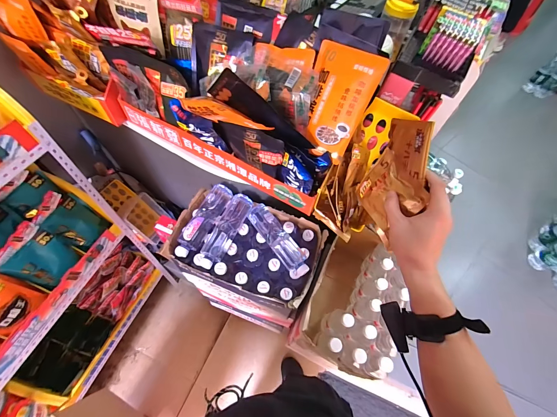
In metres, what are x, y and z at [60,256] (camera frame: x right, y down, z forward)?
(-0.716, 0.156, 0.869)

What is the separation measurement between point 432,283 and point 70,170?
3.093 ft

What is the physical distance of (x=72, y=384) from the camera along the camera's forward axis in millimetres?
1009

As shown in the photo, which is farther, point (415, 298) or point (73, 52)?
point (73, 52)

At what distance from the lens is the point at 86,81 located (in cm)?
68.6

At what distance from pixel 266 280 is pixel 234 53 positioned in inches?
22.83

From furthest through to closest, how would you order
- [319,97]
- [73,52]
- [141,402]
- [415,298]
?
1. [141,402]
2. [73,52]
3. [319,97]
4. [415,298]

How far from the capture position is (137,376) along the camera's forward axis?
1259 millimetres

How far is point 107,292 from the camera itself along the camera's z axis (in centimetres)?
111.7

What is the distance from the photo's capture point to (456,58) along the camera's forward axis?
0.54 metres

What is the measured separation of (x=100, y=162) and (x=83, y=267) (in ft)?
1.72

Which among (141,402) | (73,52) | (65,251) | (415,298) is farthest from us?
(141,402)

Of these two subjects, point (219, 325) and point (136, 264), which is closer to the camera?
point (136, 264)

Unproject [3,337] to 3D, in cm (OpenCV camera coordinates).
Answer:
(-75.8, 35.5, 73.0)

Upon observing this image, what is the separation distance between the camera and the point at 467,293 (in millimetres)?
1691

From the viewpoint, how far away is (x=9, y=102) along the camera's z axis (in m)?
0.64

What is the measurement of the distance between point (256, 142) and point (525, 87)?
2.58 meters

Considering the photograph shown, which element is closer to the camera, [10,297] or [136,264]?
[10,297]

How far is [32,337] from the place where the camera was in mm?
784

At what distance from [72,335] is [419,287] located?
128.5cm

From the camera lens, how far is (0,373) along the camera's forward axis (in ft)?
2.37

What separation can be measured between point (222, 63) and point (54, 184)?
2.513ft

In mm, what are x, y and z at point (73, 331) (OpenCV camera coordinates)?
(-815, 489, 1051)
